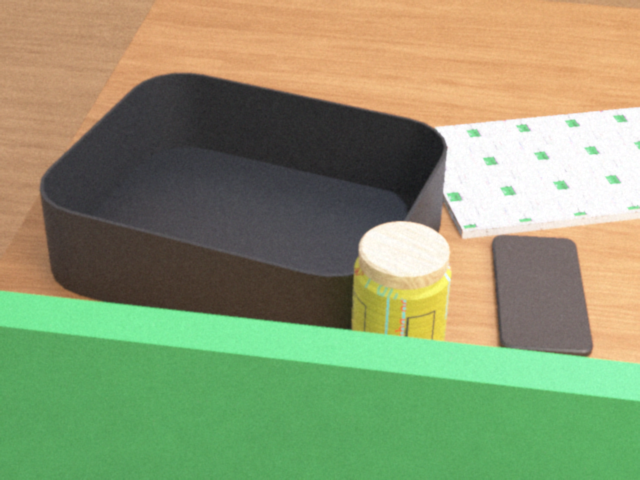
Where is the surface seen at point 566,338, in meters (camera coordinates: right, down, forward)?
(0.194, 0.077, 0.972)

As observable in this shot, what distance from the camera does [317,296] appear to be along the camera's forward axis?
0.922 metres

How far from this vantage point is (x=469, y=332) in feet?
3.243

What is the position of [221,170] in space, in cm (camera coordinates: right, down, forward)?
(-9.3, -6.5, 116.6)

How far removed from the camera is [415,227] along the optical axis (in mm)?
868

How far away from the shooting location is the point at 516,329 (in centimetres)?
98.0

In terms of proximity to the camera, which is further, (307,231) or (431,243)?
(307,231)

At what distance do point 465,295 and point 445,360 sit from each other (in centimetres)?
58.1

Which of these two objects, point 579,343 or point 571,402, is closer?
point 571,402

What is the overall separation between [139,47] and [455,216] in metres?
0.454

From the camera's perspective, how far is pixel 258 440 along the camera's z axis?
47.6 cm

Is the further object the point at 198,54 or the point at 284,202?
the point at 198,54

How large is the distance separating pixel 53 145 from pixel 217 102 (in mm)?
1422

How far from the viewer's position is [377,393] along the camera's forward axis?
1.484ft

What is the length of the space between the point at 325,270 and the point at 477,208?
16.1cm

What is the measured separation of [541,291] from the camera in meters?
1.019

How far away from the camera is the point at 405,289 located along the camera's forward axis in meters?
0.832

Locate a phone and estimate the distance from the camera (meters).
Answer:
(540,295), 1.015 meters
